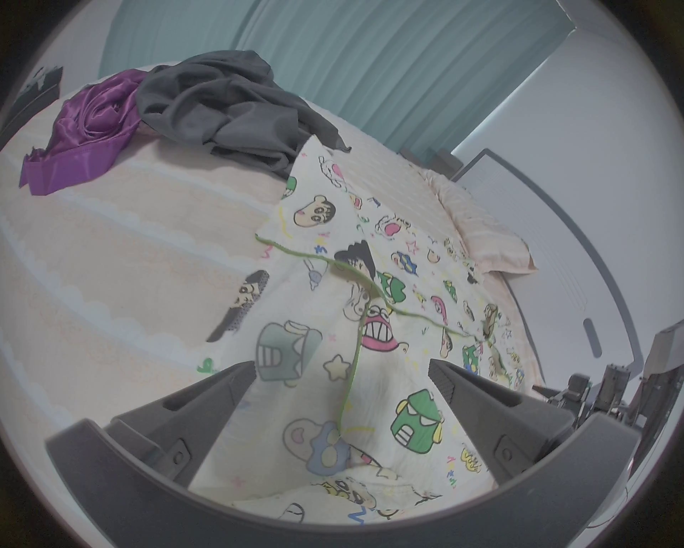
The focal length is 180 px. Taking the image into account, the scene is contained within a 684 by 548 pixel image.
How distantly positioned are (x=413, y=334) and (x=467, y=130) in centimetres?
182.6

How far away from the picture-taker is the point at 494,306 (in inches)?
13.86

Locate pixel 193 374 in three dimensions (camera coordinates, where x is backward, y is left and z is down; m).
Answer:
(-0.078, 0.083, 0.056)

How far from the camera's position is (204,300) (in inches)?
4.15

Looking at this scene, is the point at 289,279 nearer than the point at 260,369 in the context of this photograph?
No

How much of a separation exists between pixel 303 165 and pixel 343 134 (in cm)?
53.5

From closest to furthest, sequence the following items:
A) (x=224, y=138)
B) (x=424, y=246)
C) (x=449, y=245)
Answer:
1. (x=224, y=138)
2. (x=424, y=246)
3. (x=449, y=245)

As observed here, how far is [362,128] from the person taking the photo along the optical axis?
1131 mm

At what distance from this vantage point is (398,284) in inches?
8.78

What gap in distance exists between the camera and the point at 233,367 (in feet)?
0.251

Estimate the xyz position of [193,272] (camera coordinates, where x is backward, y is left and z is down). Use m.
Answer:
(-0.111, 0.106, -0.001)

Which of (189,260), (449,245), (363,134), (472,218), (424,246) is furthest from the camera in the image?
(363,134)

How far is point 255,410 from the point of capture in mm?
84

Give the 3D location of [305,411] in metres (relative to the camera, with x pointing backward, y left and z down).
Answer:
(-0.096, 0.022, 0.084)

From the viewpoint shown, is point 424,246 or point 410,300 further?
point 424,246

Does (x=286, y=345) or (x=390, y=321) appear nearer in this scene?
(x=286, y=345)

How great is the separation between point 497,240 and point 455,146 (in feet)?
4.114

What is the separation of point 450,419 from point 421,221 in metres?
0.414

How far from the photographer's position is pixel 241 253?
0.139 metres

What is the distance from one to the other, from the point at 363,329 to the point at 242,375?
0.105 metres

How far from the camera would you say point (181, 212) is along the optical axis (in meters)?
0.126

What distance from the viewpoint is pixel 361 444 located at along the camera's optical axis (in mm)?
97

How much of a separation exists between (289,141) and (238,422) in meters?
0.284
